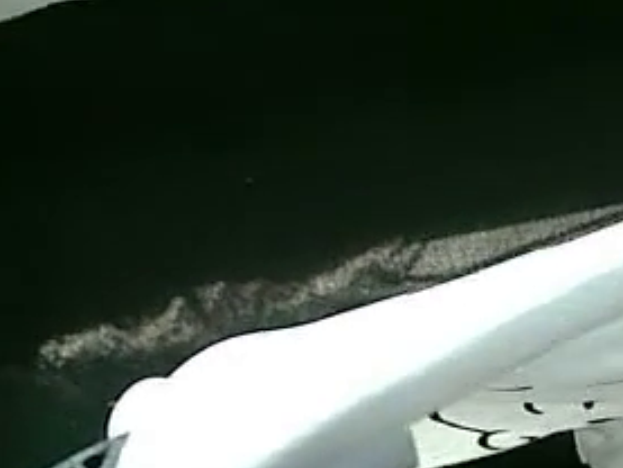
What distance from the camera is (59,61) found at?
0.59 m

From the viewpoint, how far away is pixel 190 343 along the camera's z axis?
1.532 ft

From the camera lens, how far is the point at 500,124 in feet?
1.73

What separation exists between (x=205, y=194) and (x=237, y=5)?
14.0 cm

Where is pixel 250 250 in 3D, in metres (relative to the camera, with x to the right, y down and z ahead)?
(-0.029, 0.008, 0.496)

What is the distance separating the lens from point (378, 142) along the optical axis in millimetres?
529

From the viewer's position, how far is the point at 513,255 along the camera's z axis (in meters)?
0.48

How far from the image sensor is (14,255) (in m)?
0.51

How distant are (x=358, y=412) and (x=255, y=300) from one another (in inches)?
14.25

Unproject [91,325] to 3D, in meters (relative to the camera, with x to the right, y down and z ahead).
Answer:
(-0.105, 0.043, 0.479)

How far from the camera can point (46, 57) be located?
1.964ft

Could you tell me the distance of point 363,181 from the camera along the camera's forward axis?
0.52 meters

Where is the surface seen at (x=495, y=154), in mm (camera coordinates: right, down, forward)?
(90, -39, 516)

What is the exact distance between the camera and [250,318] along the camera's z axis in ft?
1.55
